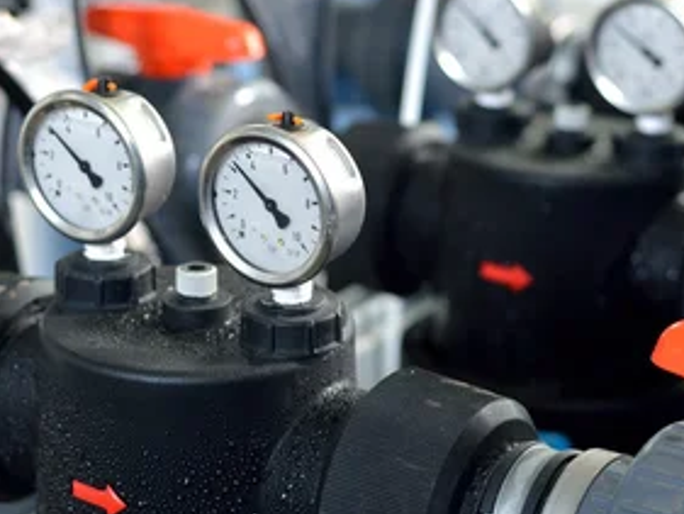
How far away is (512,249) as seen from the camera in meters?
1.13

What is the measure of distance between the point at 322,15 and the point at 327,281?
0.24 meters

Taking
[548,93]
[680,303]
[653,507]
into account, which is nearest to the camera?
[653,507]

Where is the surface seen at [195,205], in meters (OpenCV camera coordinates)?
(-0.09, -0.03, 1.21)

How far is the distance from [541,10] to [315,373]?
1.49ft

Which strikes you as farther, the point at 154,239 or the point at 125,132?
the point at 154,239

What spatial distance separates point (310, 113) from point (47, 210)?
602mm

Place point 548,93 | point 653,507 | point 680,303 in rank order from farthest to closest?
point 548,93 → point 680,303 → point 653,507

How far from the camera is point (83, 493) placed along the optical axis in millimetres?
820

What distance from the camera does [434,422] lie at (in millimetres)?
782

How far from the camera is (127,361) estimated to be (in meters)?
0.79

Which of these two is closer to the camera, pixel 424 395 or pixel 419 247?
pixel 424 395

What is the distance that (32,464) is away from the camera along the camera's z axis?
0.89 metres

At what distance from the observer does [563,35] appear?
4.35 ft

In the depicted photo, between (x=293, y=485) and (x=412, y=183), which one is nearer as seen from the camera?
(x=293, y=485)

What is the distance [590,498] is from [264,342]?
152 mm

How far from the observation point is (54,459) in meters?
0.83

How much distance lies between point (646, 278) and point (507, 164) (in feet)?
0.35

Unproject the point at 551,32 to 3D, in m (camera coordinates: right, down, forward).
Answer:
(0.14, -0.15, 1.20)

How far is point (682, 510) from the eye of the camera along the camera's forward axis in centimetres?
73

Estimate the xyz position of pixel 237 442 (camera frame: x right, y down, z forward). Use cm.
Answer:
(-4, 8, 80)

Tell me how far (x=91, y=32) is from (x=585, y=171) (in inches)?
14.8

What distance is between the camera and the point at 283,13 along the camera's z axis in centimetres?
142
